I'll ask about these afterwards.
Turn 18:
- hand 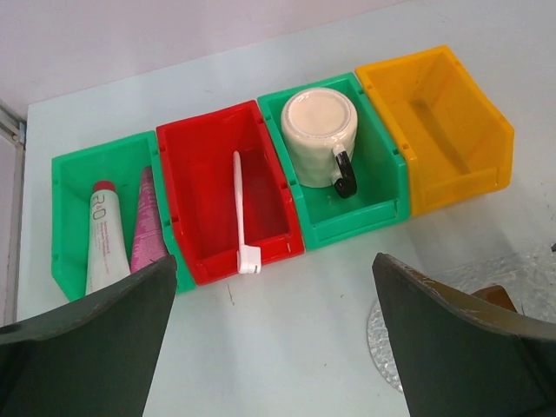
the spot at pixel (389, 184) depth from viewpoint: 37.8 centimeters
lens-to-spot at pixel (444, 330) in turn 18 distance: 8.2 centimeters
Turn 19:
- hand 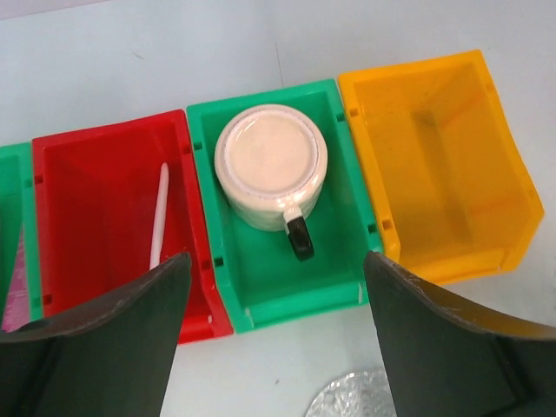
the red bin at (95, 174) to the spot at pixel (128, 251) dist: 8.0 centimeters
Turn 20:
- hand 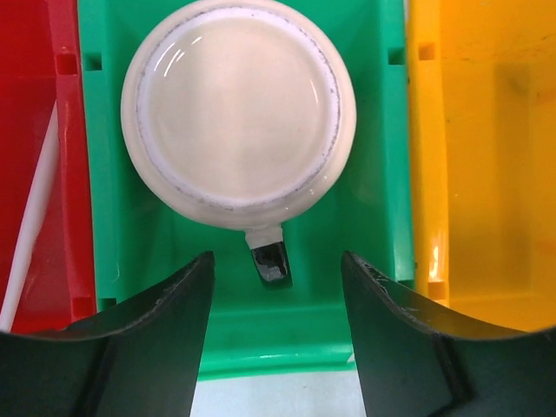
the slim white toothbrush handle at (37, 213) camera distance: 17.3 centimeters
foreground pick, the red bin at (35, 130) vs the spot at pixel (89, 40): The spot at pixel (89, 40)
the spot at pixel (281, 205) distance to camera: 12.2 centimeters
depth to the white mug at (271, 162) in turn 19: 25.1 centimeters
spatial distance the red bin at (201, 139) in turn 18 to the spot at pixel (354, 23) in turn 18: 34.2 centimeters
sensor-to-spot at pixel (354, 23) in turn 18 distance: 55.8 centimeters
